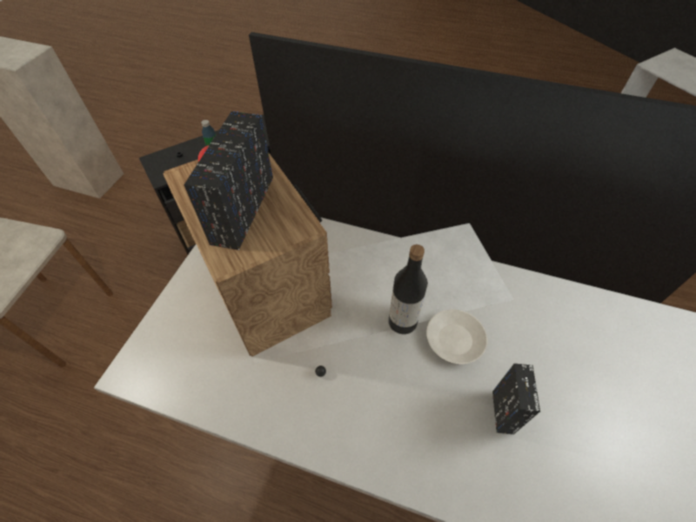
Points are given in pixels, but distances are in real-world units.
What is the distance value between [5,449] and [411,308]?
1779 millimetres

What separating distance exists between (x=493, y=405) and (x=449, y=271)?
37.9cm

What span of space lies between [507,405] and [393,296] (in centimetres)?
33.0

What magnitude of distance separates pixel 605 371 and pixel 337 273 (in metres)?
0.71

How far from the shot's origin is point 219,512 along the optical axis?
1.54m

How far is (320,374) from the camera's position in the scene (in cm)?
99.6

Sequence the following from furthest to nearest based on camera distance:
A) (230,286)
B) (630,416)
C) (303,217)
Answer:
(630,416) > (303,217) > (230,286)

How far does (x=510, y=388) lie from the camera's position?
868 mm

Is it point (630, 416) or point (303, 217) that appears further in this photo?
point (630, 416)

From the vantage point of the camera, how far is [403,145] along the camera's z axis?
1382mm

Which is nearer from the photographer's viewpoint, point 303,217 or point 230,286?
point 230,286

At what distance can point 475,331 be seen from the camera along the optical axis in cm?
107.1

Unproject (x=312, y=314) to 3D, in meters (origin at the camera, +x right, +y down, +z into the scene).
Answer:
(-0.088, 0.133, 1.052)

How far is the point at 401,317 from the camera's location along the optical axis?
1012 mm

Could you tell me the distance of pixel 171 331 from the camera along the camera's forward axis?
1088 mm

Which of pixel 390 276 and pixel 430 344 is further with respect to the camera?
pixel 390 276

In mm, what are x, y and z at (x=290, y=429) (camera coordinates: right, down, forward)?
(-129, 375, 942)

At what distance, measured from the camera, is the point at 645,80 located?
1.85 m

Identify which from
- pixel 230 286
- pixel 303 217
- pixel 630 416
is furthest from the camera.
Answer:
pixel 630 416

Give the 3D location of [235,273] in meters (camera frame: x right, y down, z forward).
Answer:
(-0.211, 0.024, 0.791)

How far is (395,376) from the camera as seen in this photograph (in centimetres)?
101.4

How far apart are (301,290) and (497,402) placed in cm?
50.5

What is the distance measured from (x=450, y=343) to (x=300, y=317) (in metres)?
0.38
